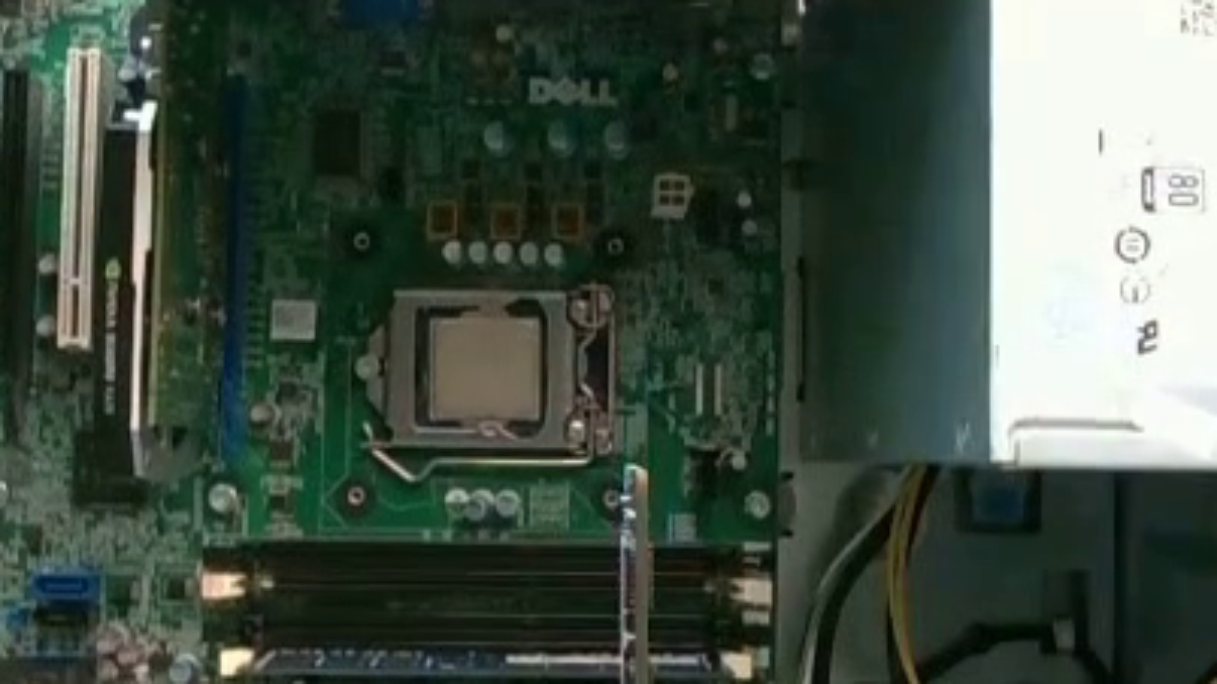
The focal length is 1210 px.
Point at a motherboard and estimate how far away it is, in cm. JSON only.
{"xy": [343, 276], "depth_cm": 35.4}
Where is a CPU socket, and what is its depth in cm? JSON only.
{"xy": [507, 367], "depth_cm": 35.0}
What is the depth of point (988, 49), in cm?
22.1
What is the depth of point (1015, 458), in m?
0.217
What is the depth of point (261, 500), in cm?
35.1
